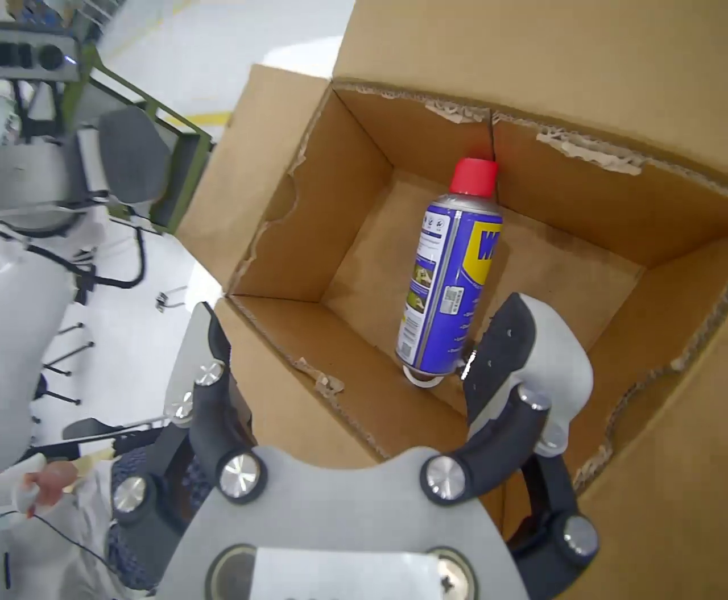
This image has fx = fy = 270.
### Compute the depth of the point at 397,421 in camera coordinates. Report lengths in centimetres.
Somewhere near 22.5 centimetres.

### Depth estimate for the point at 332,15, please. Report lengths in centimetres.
Its depth is about 142.2 centimetres.

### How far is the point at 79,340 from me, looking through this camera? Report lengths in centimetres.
235.7 centimetres.

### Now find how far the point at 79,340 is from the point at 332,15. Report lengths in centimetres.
About 327.1 centimetres apart.

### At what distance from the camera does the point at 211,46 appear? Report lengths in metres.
1.980 metres from the camera.

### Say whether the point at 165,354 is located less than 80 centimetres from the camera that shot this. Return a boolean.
False

